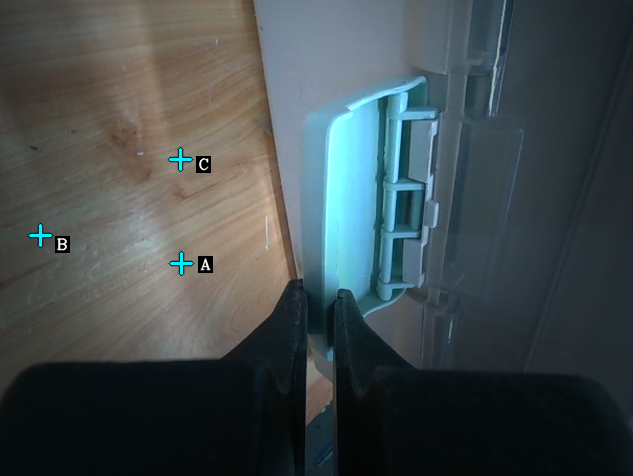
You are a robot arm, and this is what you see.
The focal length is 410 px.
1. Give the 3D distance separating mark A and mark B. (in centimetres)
6.5 centimeters
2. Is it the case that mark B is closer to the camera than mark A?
yes
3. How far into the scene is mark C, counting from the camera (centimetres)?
18.6 centimeters
